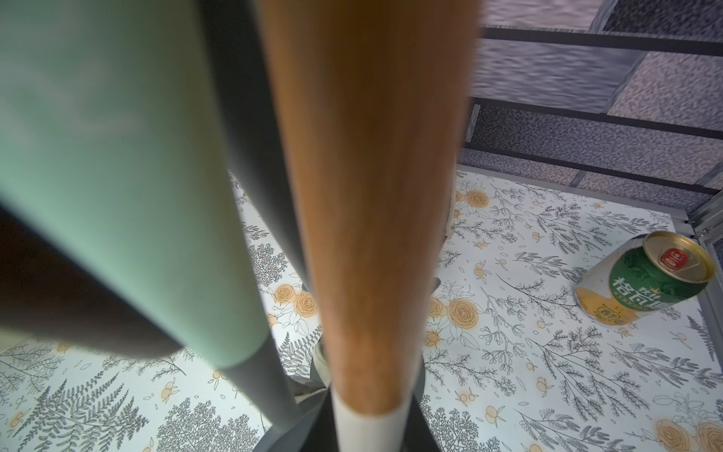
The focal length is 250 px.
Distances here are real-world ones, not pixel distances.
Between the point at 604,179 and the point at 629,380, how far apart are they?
32.5 cm

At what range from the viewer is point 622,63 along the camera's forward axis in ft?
1.137

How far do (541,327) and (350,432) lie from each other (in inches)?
14.31

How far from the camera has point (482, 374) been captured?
0.304 m

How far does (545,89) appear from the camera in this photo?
0.400 m

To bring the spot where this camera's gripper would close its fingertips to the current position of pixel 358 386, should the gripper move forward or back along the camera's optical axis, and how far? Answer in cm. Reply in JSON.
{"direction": "back", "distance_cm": 3.7}

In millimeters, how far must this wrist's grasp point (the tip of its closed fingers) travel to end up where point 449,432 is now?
256

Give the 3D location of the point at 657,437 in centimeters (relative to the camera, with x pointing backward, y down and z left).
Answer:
(-26.3, 20.4, -30.6)

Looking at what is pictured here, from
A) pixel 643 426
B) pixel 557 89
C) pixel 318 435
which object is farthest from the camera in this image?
pixel 557 89

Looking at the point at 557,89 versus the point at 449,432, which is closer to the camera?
the point at 449,432

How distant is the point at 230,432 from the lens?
288mm

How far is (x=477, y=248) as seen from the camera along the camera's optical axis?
403mm

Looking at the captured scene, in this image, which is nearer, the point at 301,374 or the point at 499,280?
the point at 301,374

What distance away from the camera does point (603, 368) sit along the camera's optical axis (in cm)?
30.1

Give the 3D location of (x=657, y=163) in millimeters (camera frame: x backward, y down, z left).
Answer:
(-411, -98, -476)

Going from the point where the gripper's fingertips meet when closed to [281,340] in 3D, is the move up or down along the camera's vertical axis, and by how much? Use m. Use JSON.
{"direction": "down", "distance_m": 0.091}

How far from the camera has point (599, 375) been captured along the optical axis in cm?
29.7

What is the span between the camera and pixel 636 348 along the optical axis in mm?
310

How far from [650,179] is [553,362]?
1.204ft

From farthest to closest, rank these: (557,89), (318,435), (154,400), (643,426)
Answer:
(557,89)
(154,400)
(643,426)
(318,435)

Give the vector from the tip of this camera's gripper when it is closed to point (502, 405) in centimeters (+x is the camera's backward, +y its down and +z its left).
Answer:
(-19.1, 13.6, -15.6)

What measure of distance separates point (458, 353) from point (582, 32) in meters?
0.432

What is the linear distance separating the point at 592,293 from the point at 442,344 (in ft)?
0.639

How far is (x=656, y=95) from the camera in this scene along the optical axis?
355mm

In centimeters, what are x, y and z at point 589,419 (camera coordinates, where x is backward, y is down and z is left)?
(-27.5, 19.4, -24.5)

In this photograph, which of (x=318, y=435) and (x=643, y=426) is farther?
(x=643, y=426)

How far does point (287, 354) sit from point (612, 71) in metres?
0.578
